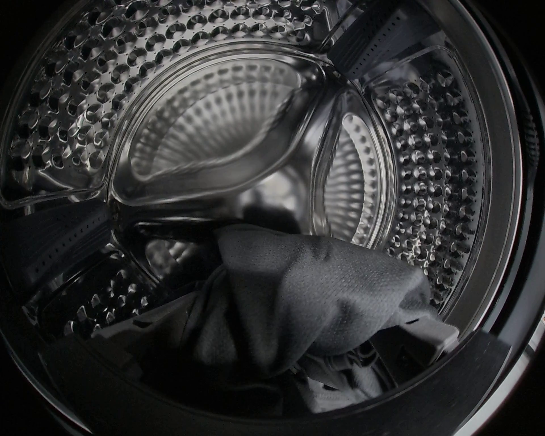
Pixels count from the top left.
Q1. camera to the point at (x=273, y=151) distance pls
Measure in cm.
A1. 16.2 centimeters

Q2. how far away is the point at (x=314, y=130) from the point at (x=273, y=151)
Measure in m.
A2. 0.066 meters

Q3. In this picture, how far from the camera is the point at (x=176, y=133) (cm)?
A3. 15.5 centimeters

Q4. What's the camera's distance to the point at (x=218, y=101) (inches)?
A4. 6.1 inches

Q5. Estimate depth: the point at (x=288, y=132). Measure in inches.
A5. 6.4 inches

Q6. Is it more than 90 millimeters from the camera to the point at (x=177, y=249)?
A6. yes

